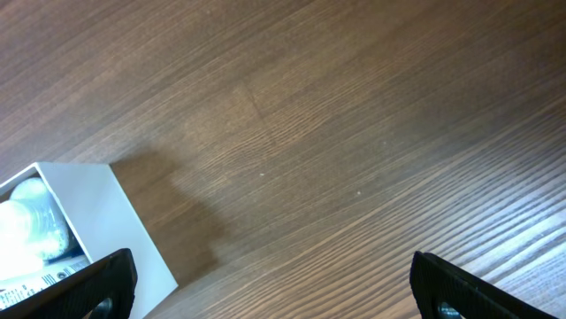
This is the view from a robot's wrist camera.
Distance between point (180, 69) and the container seen at (85, 225) please
a: 400 millimeters b: 745 millimeters c: 215 millimeters d: 116 millimeters
=> c
Find the distance between point (258, 271) and the camera.
a: 167 millimeters b: 37 millimeters c: 355 millimeters d: 79 millimeters
=> c
Estimate the distance between the camera and the container seen at (85, 225).
a: 1257 millimeters b: 599 millimeters c: 286 millimeters
=> c
Depth reading at point (346, 283)?
a: 345 millimeters b: 903 millimeters c: 214 millimeters d: 558 millimeters
=> a
How far does point (351, 220) sit from point (346, 283)?
a: 76 millimeters b: 19 millimeters c: 38 millimeters
=> a
Between point (94, 245) and point (351, 220), which is at greater depth?
a: point (94, 245) b: point (351, 220)
=> b
i need the depth for point (325, 31)
a: 362 millimeters b: 691 millimeters
=> a
need distance point (258, 271) to point (325, 31)
a: 168 millimeters b: 312 millimeters
=> b
